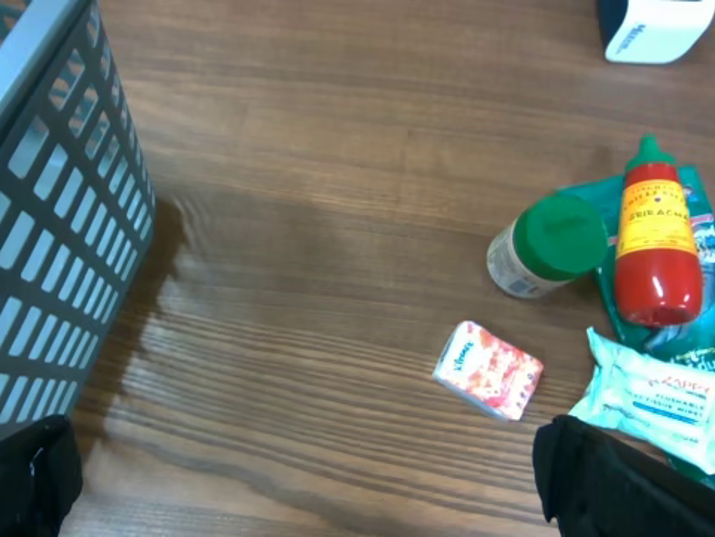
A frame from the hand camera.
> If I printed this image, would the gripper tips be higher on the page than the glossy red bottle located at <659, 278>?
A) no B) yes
A) no
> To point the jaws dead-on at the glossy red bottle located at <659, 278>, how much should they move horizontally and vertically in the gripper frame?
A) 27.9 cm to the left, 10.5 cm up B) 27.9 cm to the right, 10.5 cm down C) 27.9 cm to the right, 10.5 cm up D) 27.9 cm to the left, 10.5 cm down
B) 27.9 cm to the right, 10.5 cm down
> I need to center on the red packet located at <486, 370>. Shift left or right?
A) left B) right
B) right
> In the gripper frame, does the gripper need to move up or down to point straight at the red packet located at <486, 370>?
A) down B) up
A) down
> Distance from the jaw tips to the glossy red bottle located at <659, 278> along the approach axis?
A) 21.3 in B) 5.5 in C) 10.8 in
C) 10.8 in
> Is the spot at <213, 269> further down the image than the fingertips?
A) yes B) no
B) no
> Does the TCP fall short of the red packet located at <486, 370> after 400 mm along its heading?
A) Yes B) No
B) No
